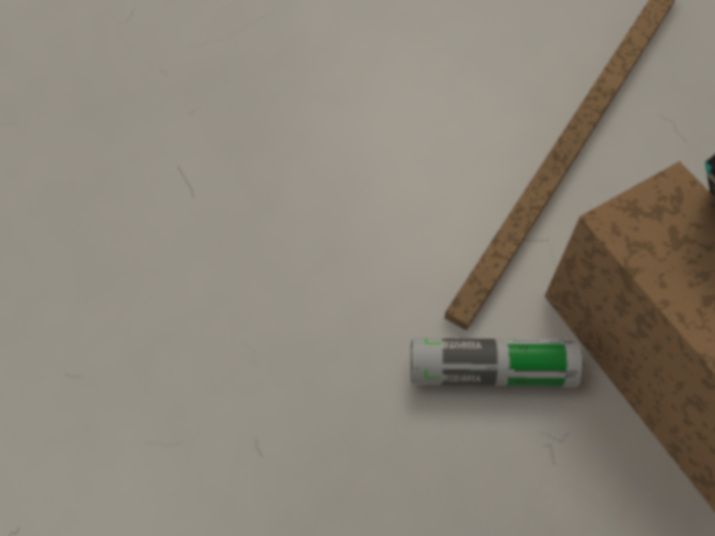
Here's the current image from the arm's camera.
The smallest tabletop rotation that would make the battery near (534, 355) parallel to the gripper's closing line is 2°.
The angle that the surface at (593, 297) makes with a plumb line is 0°.
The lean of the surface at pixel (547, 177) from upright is 90°.
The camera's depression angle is 61°.
